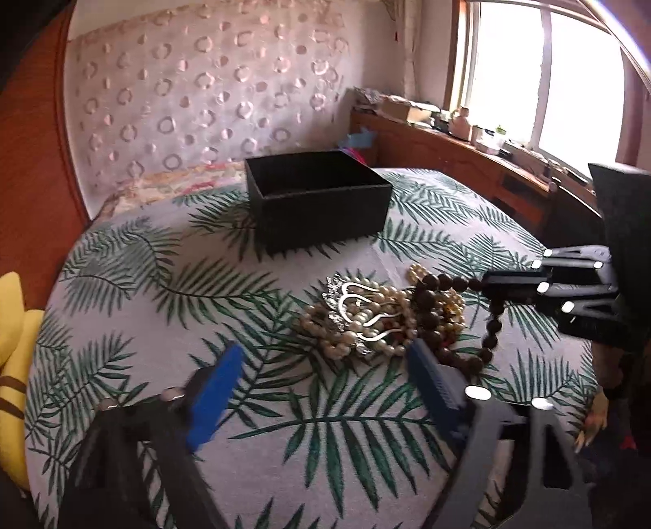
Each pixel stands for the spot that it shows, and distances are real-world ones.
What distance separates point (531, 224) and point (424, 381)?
4.392 feet

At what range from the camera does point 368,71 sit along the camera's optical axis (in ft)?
5.602

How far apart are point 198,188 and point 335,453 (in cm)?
118.9

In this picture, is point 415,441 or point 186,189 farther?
point 186,189

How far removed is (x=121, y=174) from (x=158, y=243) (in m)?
2.019

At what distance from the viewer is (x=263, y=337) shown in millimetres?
162

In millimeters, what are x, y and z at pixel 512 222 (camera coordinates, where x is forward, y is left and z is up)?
(332, -320, 93)

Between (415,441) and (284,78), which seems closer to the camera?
(415,441)

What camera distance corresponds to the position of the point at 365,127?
185.6 cm

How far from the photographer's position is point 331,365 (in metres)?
0.151

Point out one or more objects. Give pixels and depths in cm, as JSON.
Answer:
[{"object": "leaf-print cloth", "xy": [163, 326], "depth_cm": 15.8}, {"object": "black box", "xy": [326, 216], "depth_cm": 21.9}]

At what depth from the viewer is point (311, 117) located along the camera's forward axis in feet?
6.024

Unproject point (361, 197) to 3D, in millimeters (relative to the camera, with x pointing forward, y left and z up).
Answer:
(219, -33, 72)

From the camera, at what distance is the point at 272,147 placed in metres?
1.906

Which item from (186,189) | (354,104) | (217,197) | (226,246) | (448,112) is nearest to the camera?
(226,246)

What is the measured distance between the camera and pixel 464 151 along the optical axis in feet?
3.787

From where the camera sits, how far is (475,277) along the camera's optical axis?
0.223 metres

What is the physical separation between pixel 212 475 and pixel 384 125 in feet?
6.854
